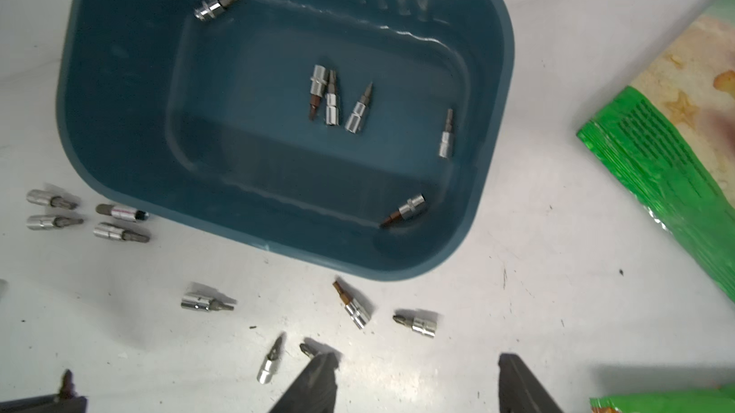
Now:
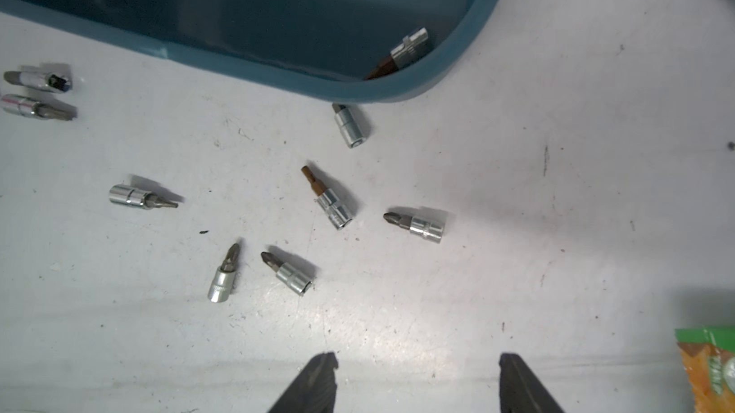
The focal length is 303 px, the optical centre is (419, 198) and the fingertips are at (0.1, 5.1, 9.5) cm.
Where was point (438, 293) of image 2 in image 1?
[431, 371]
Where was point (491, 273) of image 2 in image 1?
[469, 356]
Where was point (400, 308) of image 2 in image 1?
[404, 383]
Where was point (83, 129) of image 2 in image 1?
[157, 248]
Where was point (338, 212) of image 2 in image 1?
[361, 316]
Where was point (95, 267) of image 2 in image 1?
[158, 355]
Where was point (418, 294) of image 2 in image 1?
[417, 373]
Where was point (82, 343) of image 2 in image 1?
out of view
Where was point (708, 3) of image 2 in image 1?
[602, 182]
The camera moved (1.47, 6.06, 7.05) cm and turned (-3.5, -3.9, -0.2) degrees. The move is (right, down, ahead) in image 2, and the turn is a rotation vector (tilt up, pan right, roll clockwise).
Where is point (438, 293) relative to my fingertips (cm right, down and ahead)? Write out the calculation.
Match in image 1: (431, 371)
Lens distortion: small, but non-square pixels can throw off triangulation
Estimated depth ≈ 16.7 cm
Right of the camera ≈ 1.1 cm
Down from the camera ≈ 4.9 cm
From the fingertips = (right, down, depth) − fingertips = (1.1, 4.9, 16.7) − (0.1, 5.1, 9.5) = (1.0, -0.2, 7.2) cm
Between the fingers? no
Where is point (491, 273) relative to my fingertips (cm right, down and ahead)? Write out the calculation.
Match in image 1: (469, 356)
Lens distortion: small, but non-square pixels can throw off triangulation
Estimated depth ≈ 16.3 cm
Right of the camera ≈ 3.9 cm
Down from the camera ≈ 3.8 cm
From the fingertips = (right, down, depth) − fingertips = (3.9, 3.8, 16.3) − (0.1, 5.1, 9.5) = (3.8, -1.3, 6.8) cm
Between the fingers? no
